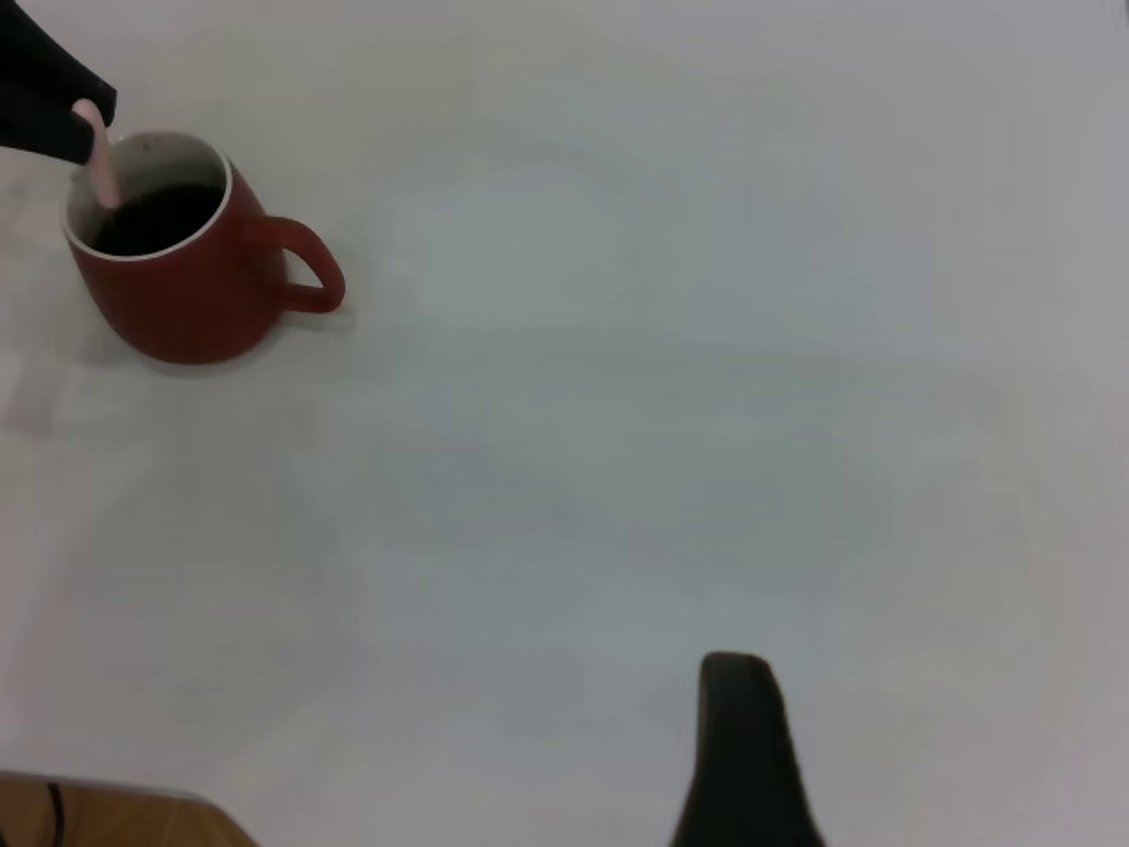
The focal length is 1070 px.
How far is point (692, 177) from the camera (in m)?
0.63
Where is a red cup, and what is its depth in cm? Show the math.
Position in the image: (198, 300)
Edges: (90, 293), (262, 207)
Apparent span = √((262 − 90)² + (293 − 207)²) = 192 px
Real span ≈ 9.1 cm
Depth = focal length × real span / apparent span = 1070 × 9.1 / 192 = 50.7 cm
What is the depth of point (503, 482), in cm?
53.3
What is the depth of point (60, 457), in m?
0.54
